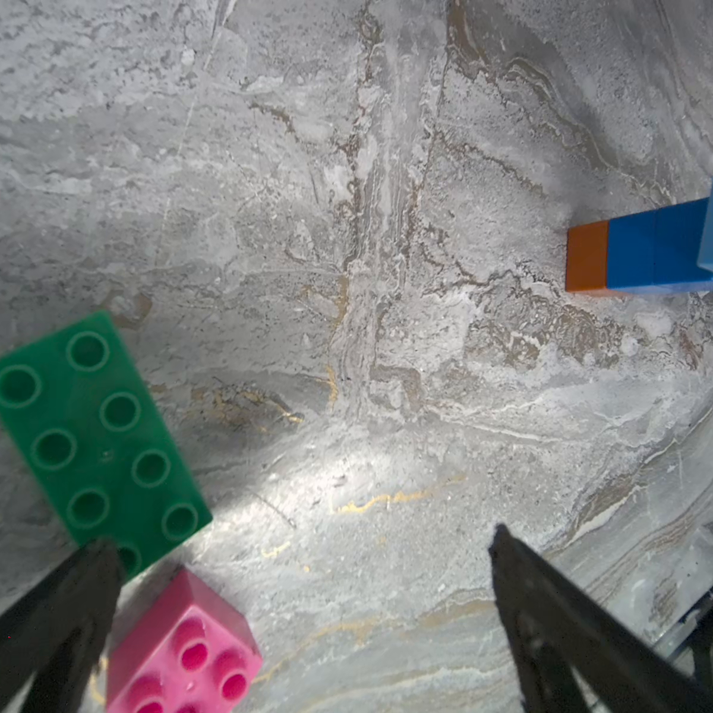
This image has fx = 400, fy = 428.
Trading the positions of the green brick at (67, 394) and the pink brick at (186, 662), which of them, the pink brick at (186, 662) or the green brick at (67, 394), moves to the right?
Answer: the green brick
From the camera's view, which way would the green brick at (67, 394) have to be slid to move it toward the gripper, right or left?
Answer: right
